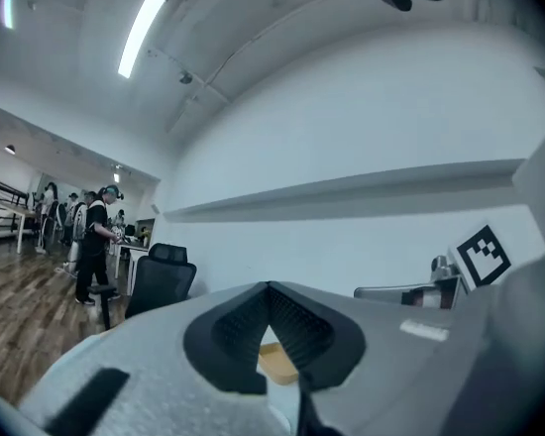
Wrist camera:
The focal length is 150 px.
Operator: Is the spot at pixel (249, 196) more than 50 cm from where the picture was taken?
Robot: yes
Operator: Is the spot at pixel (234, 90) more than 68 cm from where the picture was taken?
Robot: yes
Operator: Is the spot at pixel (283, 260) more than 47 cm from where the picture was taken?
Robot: yes
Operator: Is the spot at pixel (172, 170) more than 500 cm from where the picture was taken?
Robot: no
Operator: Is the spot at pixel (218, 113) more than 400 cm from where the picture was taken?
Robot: no
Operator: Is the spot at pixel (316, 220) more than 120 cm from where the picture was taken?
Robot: no
